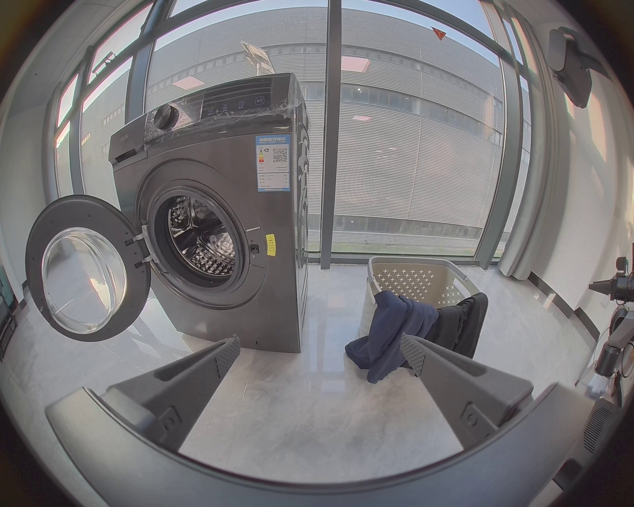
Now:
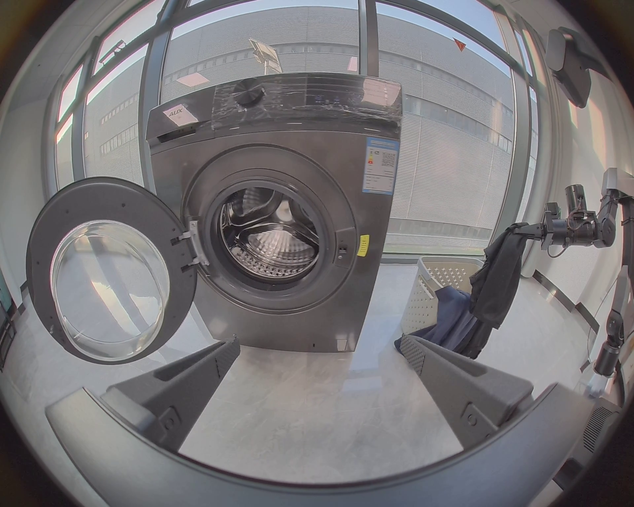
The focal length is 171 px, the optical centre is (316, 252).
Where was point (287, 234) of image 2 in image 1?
hidden
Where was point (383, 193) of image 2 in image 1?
[279, 190]
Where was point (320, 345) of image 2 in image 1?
[262, 343]
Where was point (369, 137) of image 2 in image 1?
[258, 136]
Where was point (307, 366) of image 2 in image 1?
[253, 363]
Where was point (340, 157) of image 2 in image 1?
[234, 161]
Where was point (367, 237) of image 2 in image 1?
[272, 236]
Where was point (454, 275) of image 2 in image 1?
[419, 278]
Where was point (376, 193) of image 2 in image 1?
[272, 190]
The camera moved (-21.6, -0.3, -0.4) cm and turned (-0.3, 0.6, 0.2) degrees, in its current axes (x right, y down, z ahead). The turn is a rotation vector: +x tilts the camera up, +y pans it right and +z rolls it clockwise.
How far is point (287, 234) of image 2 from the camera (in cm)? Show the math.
Match in image 1: hidden, so can't triangulate
Depth by eye ≈ 70.7 cm
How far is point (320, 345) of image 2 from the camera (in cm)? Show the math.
Match in image 1: (262, 343)
Lens distortion: too large to triangulate
Depth by eye ≈ 58.3 cm
